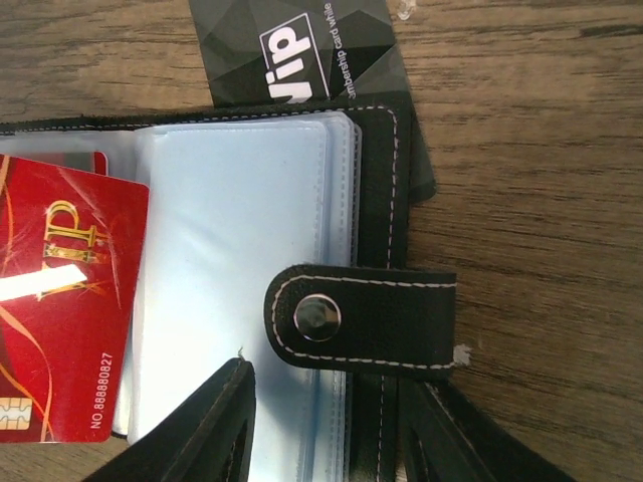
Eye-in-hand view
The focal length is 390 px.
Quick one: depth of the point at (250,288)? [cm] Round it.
Its depth is about 10 centimetres.

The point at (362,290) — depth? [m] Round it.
I'd say 0.08 metres.

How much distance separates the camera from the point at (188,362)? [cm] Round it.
11 centimetres from the camera.

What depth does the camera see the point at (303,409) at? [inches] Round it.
4 inches from the camera.

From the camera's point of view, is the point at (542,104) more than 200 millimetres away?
nope

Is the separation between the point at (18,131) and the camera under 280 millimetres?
yep

